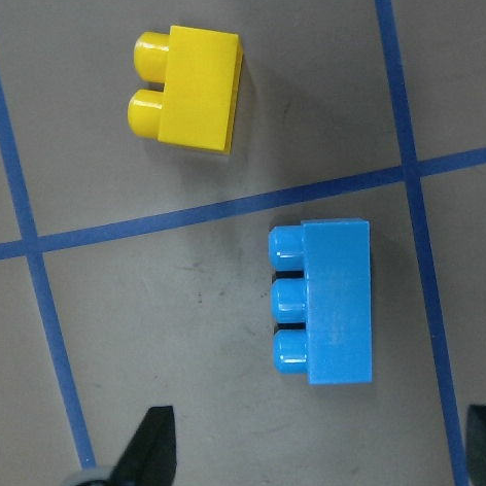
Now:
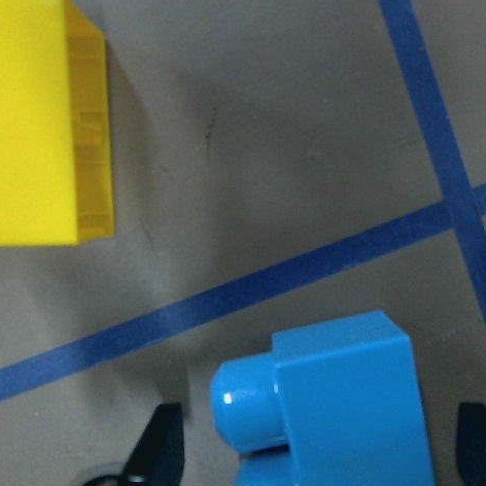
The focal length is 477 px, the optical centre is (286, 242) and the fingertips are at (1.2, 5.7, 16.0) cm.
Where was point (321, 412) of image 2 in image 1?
[322, 253]
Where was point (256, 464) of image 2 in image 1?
[283, 281]
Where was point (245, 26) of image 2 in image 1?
[313, 57]
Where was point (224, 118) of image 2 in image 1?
[295, 103]
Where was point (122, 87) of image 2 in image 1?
[246, 79]
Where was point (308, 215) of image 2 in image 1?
[329, 161]
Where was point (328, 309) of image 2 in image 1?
[332, 213]
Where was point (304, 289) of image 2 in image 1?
[321, 200]
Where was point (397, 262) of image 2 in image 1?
[372, 194]
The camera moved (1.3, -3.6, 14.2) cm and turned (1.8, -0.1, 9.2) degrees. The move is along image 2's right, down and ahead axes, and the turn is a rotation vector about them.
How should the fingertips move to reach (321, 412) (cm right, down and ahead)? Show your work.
Same point in image 1: (322, 253)
Lens distortion: small
Without the rotation = (322, 253) rotated by (-1.8, 0.1, -9.2) degrees = (325, 262)
Disparity in y = 262 − 412 = -150 px
Pixels from centre = 262 − 242 = 20 px
Depth = (focal length × move down − pixels from centre × move ahead) / disparity = (477 × (-3.6) − 20 × 14.2) / (-150) = (-1717.2 − 284) / (-150) = -2001.2 / (-150) = 13.3 cm
Right of the camera = (x − centre x) × depth / focal length = (321 − 286) × 13.3 / 477 = 1.0 cm
Down from the camera = (y − centre y) × depth / focal length = (412 − 242) × 13.3 / 477 = 4.7 cm
Offset = (right, down, depth) − fingertips = (1.0, 4.7, 13.3) − (1.2, 5.7, 16.0) = (-0.2, -1.0, -2.7) cm
Between the fingers? maybe
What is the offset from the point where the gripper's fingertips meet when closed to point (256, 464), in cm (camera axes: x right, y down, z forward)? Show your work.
Same point in image 1: (283, 281)
Lens distortion: small
Without the rotation = (283, 281) rotated by (-1.8, 0.1, -9.2) degrees = (291, 296)
Disparity in y = 296 − 464 = -168 px
Pixels from centre = 296 − 242 = 54 px
Depth = (focal length × move down − pixels from centre × move ahead) / disparity = (477 × (-3.6) − 54 × 14.2) / (-168) = (-1717.2 − 766.8) / (-168) = -2484 / (-168) = 14.8 cm
Right of the camera = (x − centre x) × depth / focal length = (256 − 286) × 14.8 / 477 = -0.9 cm
Down from the camera = (y − centre y) × depth / focal length = (464 − 242) × 14.8 / 477 = 6.9 cm
Offset = (right, down, depth) − fingertips = (-0.9, 6.9, 14.8) − (1.2, 5.7, 16.0) = (-2.1, 1.2, -1.2) cm
Between the fingers? maybe
